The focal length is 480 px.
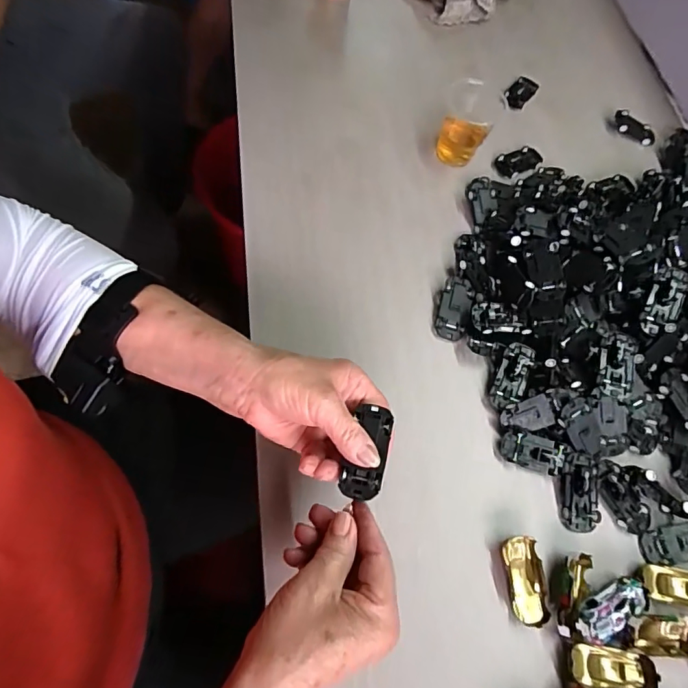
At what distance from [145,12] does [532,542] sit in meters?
1.150

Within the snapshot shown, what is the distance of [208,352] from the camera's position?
33.2cm

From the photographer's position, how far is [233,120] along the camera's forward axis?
1.022m

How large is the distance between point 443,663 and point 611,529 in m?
0.182

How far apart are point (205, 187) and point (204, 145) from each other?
3.41 inches

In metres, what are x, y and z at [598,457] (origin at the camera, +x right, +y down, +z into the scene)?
(0.230, 0.103, 0.431)

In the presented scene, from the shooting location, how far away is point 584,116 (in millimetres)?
634

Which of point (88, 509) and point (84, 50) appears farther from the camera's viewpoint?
point (84, 50)

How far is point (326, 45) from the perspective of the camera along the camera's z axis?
0.645 meters

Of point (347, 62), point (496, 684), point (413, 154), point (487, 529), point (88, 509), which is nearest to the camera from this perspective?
point (88, 509)

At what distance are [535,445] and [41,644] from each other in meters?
0.379

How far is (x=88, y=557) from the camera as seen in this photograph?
0.314 metres

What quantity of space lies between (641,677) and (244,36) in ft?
2.585

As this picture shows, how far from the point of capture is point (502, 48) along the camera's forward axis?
2.230ft

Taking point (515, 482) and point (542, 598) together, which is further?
point (515, 482)

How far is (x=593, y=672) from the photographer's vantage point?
0.366m

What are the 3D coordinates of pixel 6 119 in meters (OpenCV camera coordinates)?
(-0.516, -0.344, 0.731)

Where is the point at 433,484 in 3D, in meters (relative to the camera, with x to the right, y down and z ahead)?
(0.080, 0.126, 0.429)

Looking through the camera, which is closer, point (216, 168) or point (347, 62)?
point (347, 62)

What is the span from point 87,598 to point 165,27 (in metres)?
1.080

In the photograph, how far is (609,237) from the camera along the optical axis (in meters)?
0.468

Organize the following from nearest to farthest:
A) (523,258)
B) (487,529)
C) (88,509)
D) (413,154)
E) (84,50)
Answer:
(88,509) → (487,529) → (523,258) → (413,154) → (84,50)

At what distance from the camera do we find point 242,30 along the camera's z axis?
2.065ft
